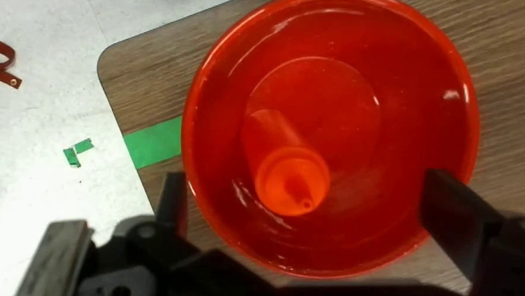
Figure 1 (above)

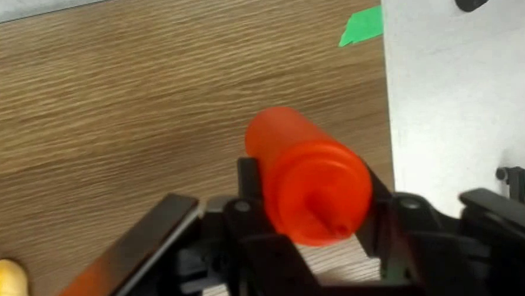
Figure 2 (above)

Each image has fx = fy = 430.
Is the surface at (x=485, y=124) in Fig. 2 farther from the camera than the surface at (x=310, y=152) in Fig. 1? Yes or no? Yes.
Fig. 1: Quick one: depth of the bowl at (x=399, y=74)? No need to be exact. 26 centimeters.
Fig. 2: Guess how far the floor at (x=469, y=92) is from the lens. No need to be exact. 125 centimeters.
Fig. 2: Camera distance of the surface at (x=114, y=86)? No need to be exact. 32 centimeters.
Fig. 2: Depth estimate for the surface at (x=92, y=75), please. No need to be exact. 32 centimeters.
